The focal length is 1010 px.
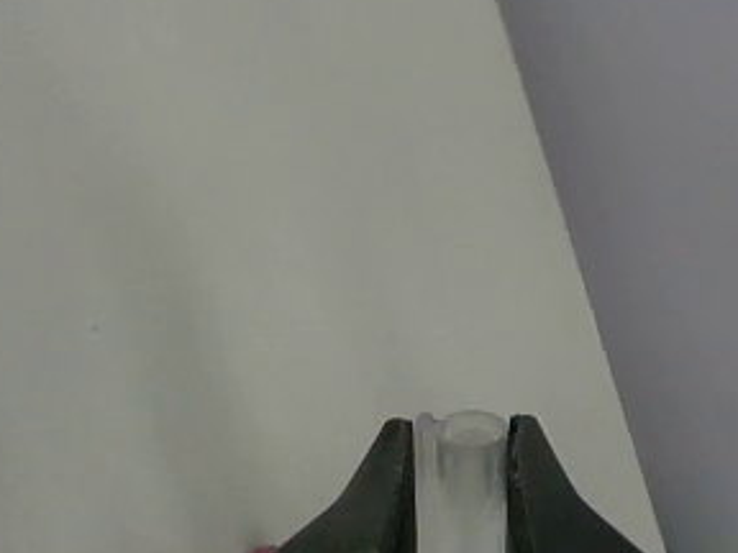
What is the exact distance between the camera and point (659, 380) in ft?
2.653

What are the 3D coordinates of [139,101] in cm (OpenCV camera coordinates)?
(-9.9, -7.6, 45.2)

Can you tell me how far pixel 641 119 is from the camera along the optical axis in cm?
79.3

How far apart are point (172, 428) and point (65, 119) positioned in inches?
5.17

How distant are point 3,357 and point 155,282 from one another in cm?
8.0

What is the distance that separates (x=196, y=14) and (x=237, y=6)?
34mm

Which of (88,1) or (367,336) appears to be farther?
(367,336)

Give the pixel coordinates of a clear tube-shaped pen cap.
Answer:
(459, 464)

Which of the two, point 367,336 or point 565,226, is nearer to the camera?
point 367,336

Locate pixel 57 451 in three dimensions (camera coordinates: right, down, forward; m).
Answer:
(-0.111, 0.063, 0.370)

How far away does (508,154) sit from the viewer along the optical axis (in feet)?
2.382

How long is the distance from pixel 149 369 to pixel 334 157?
0.613 ft

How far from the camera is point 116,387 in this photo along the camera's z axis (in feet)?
1.308

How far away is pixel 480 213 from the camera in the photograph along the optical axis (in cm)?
66.9

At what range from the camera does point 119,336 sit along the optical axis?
1.331 ft

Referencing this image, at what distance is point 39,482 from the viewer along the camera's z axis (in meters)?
0.361

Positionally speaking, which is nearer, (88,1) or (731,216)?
(88,1)

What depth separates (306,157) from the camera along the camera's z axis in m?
0.535
